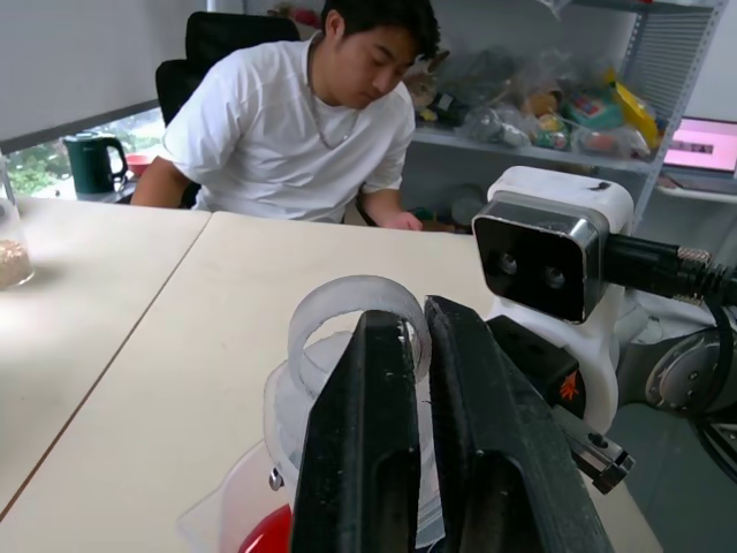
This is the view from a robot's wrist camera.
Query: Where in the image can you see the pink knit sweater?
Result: I can't find the pink knit sweater in this picture.
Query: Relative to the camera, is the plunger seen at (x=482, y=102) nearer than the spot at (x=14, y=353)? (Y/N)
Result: I can't find the plunger in this picture.
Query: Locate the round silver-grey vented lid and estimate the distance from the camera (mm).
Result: I don't see any round silver-grey vented lid in this image.
